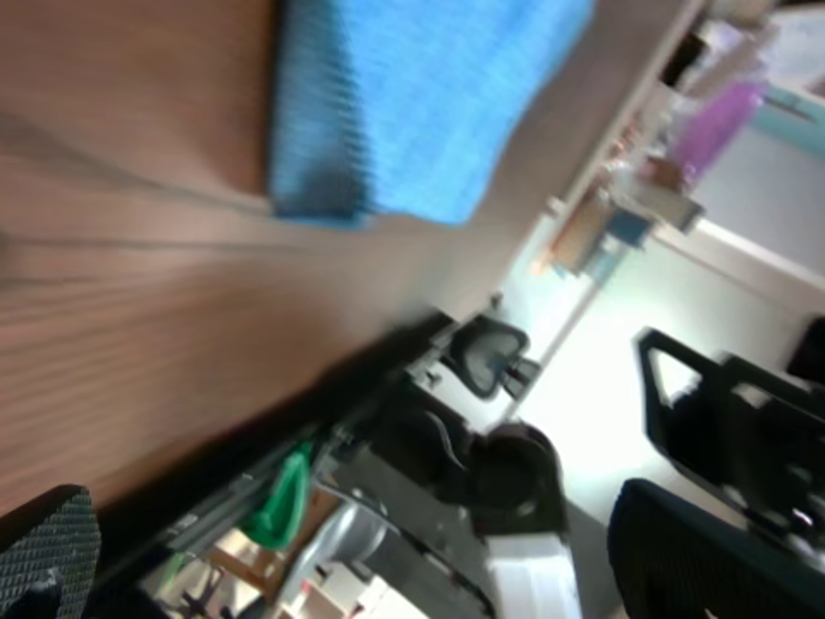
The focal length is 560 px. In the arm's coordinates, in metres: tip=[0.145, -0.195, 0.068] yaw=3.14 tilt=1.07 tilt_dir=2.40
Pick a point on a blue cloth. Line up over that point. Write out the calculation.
Blue cloth: at (413, 76)
Where the gripper would land: (32, 266)
Offset right in the picture ≈ 0.148 m
Offset up in the picture ≈ -0.046 m (measured parallel to the ground, though from here the point appears above the landing spot)
Picture right, in the arm's axes = (cos(yaw), sin(yaw)) = (cos(3.14), sin(3.14)) = (-1.000, 0.002)
Picture up, in the arm's axes = (-sin(yaw), cos(yaw)) = (-0.002, -1.000)
Move = offset right · picture right + offset up · picture up = 0.148 · (-1.000, 0.002) + (-0.046) · (-0.002, -1.000) = (-0.148, 0.046) m
Goal = tip + move = (0.145, -0.195) + (-0.148, 0.046) = (-0.003, -0.149) m
Length of the move = √((-0.148)² + 0.046²) = 0.155 m
Lined up already (within 0.02 m)? 0.155 ≥ 0.02, so no
